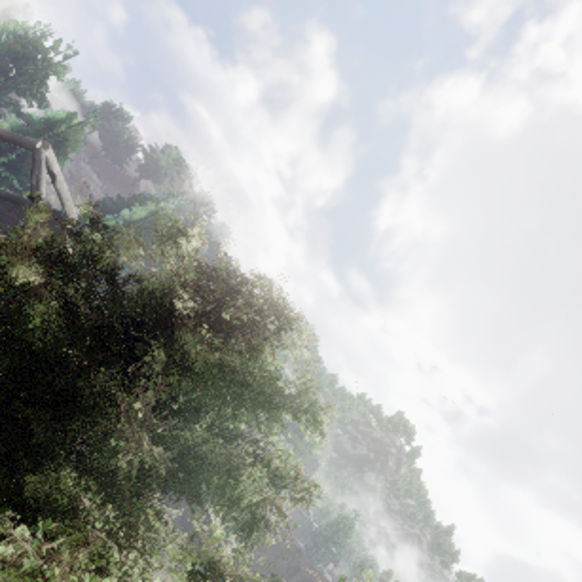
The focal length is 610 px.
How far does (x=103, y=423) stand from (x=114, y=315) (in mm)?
2731

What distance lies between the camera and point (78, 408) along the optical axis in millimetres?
10045

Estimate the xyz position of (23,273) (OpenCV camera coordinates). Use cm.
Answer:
(-379, -26, 975)

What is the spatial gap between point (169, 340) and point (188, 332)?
48cm

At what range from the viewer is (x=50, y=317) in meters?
10.0

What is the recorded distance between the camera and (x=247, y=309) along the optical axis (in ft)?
37.9

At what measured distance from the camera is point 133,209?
1657 inches

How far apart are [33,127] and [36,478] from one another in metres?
28.1

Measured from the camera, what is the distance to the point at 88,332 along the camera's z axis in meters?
12.0

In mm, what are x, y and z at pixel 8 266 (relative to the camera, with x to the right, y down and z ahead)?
(-4193, -388, 10263)

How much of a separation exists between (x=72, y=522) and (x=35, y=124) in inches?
1116

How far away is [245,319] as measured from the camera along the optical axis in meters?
11.5

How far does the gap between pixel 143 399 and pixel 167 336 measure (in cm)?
156

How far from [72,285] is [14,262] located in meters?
1.04

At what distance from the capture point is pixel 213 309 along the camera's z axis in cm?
1265

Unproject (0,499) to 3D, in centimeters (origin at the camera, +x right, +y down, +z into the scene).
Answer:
(-369, 272, 887)

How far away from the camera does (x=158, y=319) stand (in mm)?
11624

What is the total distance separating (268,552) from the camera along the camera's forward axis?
46400 millimetres
